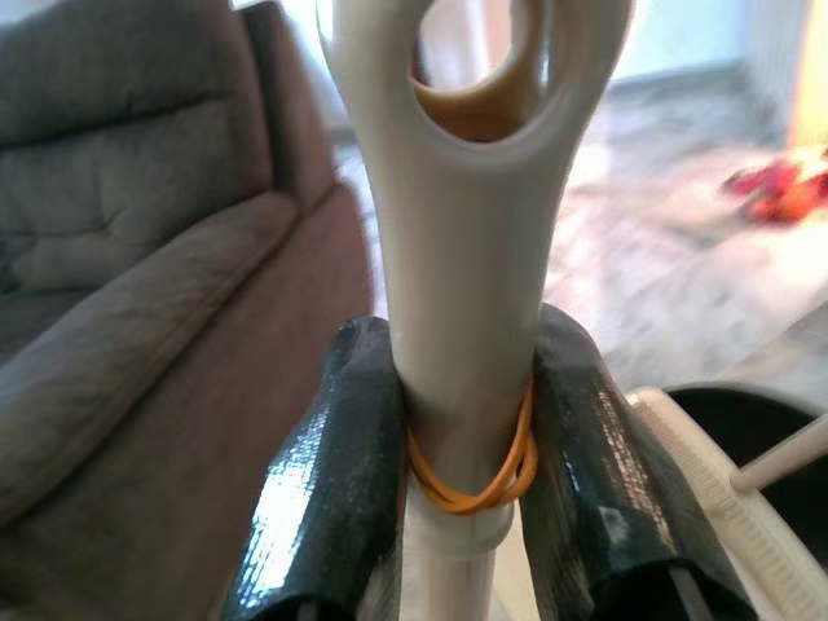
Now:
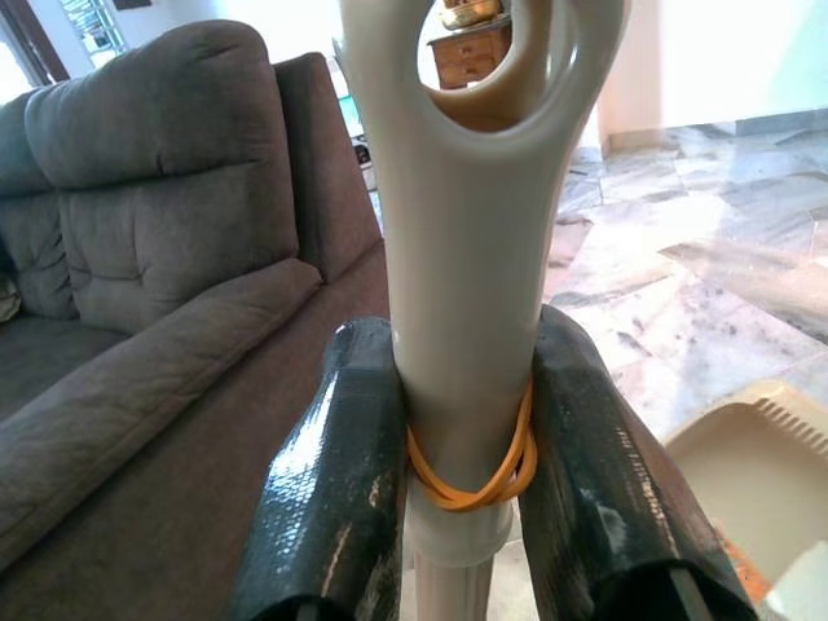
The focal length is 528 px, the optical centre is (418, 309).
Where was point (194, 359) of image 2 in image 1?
[201, 281]
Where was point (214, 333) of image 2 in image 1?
[216, 256]
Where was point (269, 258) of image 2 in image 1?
[253, 190]
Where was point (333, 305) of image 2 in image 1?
[311, 235]
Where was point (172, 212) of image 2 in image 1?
[148, 151]
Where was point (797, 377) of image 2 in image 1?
[688, 273]
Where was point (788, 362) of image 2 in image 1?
[680, 264]
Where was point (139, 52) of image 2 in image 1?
out of view
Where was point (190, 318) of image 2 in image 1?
[188, 246]
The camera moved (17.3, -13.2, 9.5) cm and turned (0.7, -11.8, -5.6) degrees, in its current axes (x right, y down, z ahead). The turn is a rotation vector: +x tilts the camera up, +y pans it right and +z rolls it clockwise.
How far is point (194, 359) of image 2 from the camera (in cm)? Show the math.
Match in image 1: (201, 281)
Lens distortion: small
Without the rotation = (201, 281) rotated by (-0.7, 11.8, 5.6) degrees = (323, 274)
Disparity in x = 323 - 194 = 129 px
Pixels from centre = 323 - 418 = -95 px
Depth = (focal length · move right - pixels from centre · move ahead) / disparity = (528 · 17.3 - (-95) · 9.5) / 129 = (9134.4 - (-902.5)) / 129 = 10036.9 / 129 = 77.8 cm
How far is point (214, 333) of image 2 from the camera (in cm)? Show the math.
Match in image 1: (216, 256)
Lens distortion: small
Without the rotation = (216, 256) rotated by (-0.7, 11.8, 5.6) degrees = (338, 252)
Disparity in x = 338 - 214 = 124 px
Pixels from centre = 338 - 418 = -80 px
Depth = (focal length · move right - pixels from centre · move ahead) / disparity = (528 · 17.3 - (-80) · 9.5) / 124 = (9134.4 - (-760)) / 124 = 9894.4 / 124 = 79.8 cm
